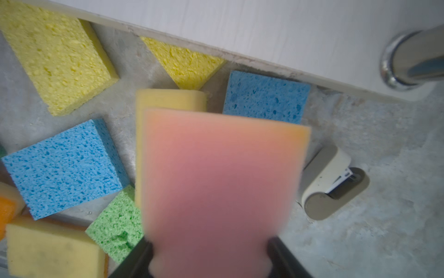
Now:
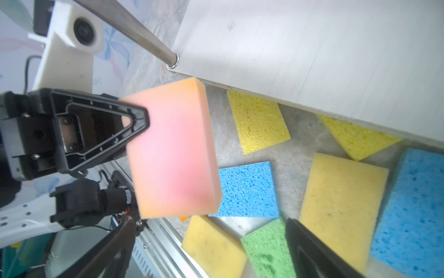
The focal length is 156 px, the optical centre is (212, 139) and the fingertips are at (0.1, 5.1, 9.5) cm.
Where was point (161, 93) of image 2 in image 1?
out of view
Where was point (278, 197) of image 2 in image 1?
[123, 163]
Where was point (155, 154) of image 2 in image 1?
out of view
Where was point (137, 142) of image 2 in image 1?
out of view
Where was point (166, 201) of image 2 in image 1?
out of view
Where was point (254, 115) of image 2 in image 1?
[47, 45]
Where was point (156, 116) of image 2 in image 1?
out of view
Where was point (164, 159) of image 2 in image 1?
out of view
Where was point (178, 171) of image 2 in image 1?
out of view
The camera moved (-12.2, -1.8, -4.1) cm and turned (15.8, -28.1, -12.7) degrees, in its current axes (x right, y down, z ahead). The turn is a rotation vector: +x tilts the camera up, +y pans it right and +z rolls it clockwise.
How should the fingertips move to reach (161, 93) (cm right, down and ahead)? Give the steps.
In image 1: out of view, so can't triangulate
Estimated depth: about 12.3 cm
Right of the camera: about -4.0 cm
Down from the camera: about -3.3 cm
Offset = (right, down, depth) - fingertips = (-4.0, -3.3, 12.3) - (0.1, 5.1, 9.5) = (-4.1, -8.4, 2.8) cm
Is that point where the fingertips would close? no
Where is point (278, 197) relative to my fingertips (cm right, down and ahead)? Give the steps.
In image 1: (123, 163)
Lens distortion: small
Without the rotation = (123, 163) rotated by (-15.8, 28.1, 12.7) degrees = (198, 192)
Shift in x = 198 - 278 = -80 px
Pixels from centre = 198 - 212 = -14 px
Depth = (focal length * move right - pixels from centre * move ahead) / shift = (156 * (-12.2) - (-14) * (-4.1)) / (-80) = (-1903.2 - 57.4) / (-80) = -1960.6 / (-80) = 24.5 cm
Right of the camera: about 10.4 cm
Down from the camera: about 8.6 cm
Offset = (right, down, depth) - fingertips = (10.4, 8.6, 24.5) - (0.1, 5.1, 9.5) = (10.3, 3.5, 15.0) cm
Is that point where the fingertips would close? no
